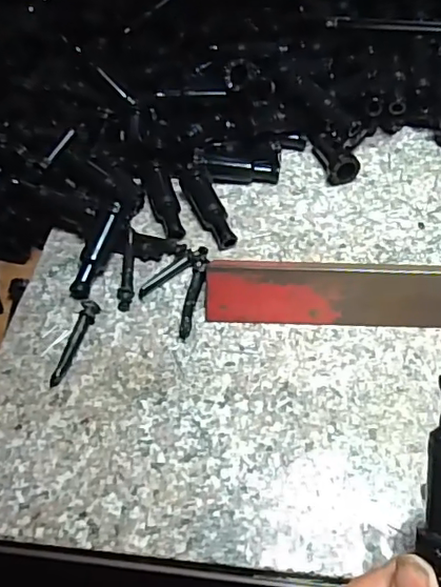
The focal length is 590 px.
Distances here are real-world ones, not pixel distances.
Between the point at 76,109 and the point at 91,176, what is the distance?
2.53 inches

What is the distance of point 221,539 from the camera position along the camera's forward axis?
30.8 centimetres

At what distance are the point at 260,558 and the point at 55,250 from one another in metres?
0.250

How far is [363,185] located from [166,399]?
22.5 centimetres

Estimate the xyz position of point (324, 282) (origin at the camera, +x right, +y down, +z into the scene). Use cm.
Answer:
(6.7, -0.7, 37.2)

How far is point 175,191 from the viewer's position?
44.4cm

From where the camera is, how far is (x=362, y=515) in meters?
0.307

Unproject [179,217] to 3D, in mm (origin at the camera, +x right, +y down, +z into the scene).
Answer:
(-30, -57, 440)

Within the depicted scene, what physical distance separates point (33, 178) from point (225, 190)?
139 mm

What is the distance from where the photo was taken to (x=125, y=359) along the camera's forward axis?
1.227 feet

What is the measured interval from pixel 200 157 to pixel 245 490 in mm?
246

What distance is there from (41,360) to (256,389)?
0.443 feet

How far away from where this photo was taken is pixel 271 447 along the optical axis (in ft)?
1.093

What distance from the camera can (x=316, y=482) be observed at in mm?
320

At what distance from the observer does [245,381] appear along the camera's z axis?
359 mm

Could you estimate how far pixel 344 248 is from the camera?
0.413 metres

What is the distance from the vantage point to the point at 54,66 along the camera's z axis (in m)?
0.484

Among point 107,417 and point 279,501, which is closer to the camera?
point 279,501

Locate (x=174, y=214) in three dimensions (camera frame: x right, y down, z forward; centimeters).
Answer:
(-3.3, -5.8, 43.1)

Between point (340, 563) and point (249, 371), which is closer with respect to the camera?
point (340, 563)

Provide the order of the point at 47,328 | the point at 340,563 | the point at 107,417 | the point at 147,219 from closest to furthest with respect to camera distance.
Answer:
the point at 340,563 → the point at 107,417 → the point at 47,328 → the point at 147,219

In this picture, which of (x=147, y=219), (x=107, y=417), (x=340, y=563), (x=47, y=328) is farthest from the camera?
(x=147, y=219)

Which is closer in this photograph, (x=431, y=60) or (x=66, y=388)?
(x=66, y=388)
